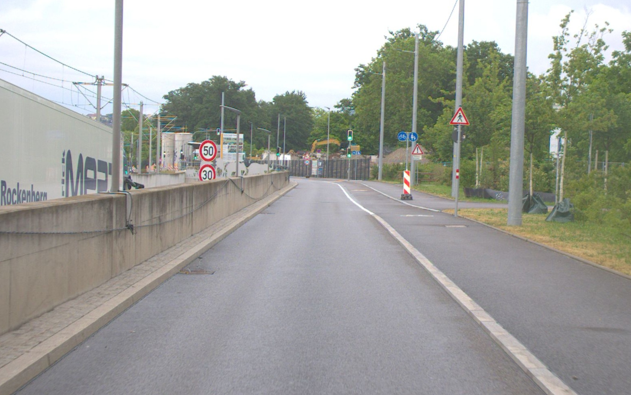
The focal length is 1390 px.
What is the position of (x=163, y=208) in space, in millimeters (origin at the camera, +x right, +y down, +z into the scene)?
(-2197, 163, 20073)

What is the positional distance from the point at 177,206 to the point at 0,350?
11858mm

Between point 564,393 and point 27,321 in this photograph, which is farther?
point 27,321

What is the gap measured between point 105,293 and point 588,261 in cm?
927

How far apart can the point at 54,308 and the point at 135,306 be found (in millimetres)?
1804

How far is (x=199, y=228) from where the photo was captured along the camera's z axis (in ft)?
84.0

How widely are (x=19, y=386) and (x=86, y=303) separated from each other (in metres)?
4.69

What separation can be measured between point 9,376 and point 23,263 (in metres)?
2.17

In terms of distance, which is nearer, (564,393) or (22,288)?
(564,393)

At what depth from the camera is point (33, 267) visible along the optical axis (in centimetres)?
1162

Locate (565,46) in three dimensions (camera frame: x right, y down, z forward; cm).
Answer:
(677, -406, 3750)

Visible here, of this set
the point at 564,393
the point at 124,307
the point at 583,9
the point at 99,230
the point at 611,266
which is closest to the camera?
the point at 564,393

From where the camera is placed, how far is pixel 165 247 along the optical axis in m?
20.4

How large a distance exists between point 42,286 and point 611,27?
2826 centimetres

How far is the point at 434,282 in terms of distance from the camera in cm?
1806

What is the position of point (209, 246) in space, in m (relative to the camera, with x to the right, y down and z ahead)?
(-1.77, 0.81, 23.25)

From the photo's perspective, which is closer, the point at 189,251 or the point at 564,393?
the point at 564,393

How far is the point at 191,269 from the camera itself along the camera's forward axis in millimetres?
19637

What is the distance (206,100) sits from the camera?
3713 centimetres

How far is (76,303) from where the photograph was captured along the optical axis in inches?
531

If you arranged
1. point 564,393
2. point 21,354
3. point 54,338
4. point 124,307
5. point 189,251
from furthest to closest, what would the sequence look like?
point 189,251, point 124,307, point 54,338, point 21,354, point 564,393

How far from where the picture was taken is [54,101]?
68.0 ft

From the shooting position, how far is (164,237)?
66.9 ft
